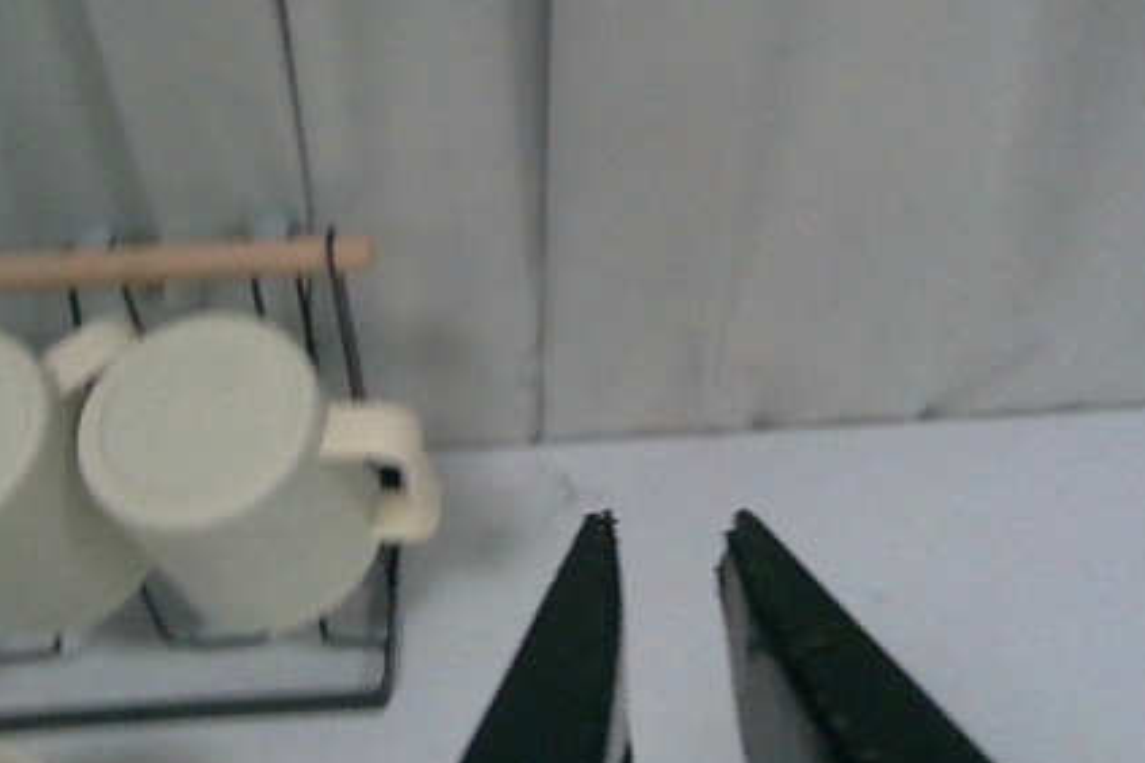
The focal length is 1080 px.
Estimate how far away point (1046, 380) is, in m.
0.53
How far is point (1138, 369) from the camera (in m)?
0.53
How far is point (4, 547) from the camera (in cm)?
33.1
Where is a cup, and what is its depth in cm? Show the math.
Location: (220, 453)
Edges: (150, 560), (324, 401)
Apparent span = √((324 - 150)² + (560 - 401)²) = 236 px
True span ≈ 7.6 cm
Distance from the camera = focal length · true span / apparent span = 1080 · 7.6 / 236 = 34.8 cm
